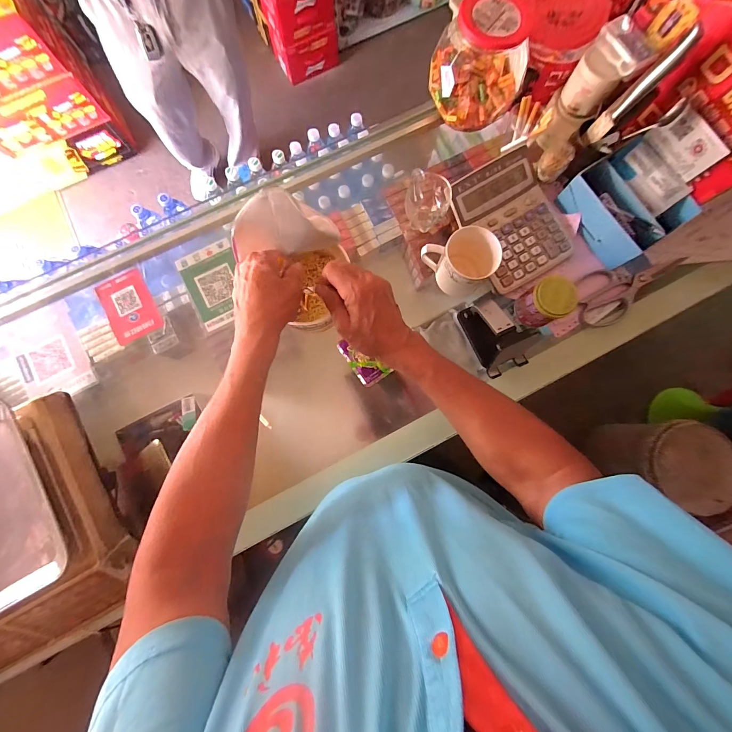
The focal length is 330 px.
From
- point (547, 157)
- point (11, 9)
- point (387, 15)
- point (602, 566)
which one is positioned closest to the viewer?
point (602, 566)

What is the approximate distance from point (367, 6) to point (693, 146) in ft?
5.878

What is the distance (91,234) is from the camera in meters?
1.608

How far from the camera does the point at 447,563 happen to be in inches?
9.40

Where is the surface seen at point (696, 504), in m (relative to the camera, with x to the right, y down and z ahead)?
(1.231, 0.515, 1.228)

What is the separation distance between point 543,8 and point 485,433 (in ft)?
2.117

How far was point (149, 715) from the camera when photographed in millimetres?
187

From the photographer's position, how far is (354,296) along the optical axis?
0.370m

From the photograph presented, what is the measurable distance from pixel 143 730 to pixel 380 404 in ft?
1.890

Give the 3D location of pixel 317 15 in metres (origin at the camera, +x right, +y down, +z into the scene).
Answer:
(-0.198, -1.426, 1.340)

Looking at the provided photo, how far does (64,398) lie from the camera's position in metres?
0.487

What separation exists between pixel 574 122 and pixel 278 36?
5.124 ft

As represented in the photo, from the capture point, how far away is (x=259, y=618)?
0.833 ft

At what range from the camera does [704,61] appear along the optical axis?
41.8 centimetres

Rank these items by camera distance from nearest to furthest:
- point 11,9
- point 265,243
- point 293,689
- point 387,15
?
point 293,689 → point 265,243 → point 11,9 → point 387,15

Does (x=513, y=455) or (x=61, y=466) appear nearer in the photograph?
(x=513, y=455)

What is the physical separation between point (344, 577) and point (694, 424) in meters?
1.470

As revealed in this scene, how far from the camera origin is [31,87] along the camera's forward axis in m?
1.188

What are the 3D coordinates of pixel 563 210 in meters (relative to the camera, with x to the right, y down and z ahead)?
(0.335, -0.264, 0.558)

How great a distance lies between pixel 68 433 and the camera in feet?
1.493

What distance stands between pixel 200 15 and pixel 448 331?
100.6 centimetres

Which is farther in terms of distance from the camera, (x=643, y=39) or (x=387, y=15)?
(x=387, y=15)
